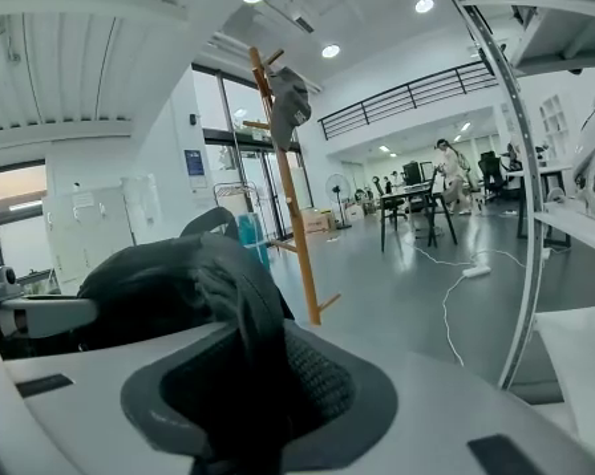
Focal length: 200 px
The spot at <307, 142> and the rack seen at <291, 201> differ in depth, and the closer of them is the rack seen at <291, 201>.
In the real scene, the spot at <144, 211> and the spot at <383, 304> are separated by nine feet, point to point.
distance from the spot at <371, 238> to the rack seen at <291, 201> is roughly eleven feet
